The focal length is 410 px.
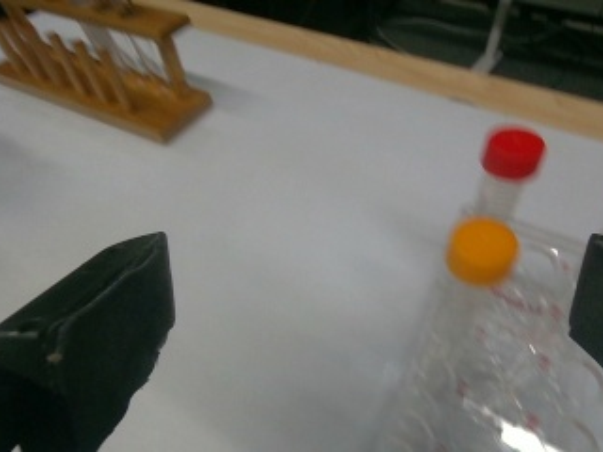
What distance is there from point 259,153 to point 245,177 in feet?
0.101

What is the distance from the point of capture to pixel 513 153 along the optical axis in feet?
0.457

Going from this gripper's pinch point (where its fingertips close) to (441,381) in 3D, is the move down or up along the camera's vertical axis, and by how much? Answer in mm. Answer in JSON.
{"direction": "down", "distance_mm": 72}

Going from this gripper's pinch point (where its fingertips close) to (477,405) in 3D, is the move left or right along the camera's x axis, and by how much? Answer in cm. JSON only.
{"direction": "right", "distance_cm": 7.1}

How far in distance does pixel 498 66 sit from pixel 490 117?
1.430m

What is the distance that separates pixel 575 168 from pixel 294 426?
0.285 m

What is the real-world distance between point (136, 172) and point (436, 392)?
0.909ft

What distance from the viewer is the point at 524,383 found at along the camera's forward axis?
204 mm

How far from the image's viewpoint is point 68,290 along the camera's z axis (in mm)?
67

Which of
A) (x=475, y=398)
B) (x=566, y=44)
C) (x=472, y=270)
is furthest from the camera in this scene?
(x=566, y=44)

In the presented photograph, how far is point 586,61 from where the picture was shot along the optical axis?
1.531 metres

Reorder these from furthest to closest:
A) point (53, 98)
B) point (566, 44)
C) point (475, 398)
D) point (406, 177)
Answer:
1. point (566, 44)
2. point (53, 98)
3. point (406, 177)
4. point (475, 398)

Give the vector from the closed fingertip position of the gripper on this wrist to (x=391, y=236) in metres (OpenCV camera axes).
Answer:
(0.046, -0.001, 0.168)

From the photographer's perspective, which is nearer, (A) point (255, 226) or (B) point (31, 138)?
(A) point (255, 226)

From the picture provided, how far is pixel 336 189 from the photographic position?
31.4 centimetres

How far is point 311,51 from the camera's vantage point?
498mm

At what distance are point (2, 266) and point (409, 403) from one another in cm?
27.7

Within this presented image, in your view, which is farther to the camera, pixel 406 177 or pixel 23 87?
pixel 23 87

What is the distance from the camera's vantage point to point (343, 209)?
0.299 metres

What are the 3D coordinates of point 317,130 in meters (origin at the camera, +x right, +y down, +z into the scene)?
(0.015, -0.084, 0.362)

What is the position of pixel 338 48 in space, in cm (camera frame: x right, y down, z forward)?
(4.6, -21.9, 50.0)

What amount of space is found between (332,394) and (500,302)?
0.113 metres

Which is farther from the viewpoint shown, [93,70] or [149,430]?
[93,70]

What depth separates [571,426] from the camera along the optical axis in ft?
0.633

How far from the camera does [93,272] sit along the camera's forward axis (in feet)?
0.237

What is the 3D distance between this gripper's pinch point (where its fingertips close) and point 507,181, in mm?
72

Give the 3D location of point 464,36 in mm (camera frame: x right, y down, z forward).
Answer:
(713, -828, 1737)
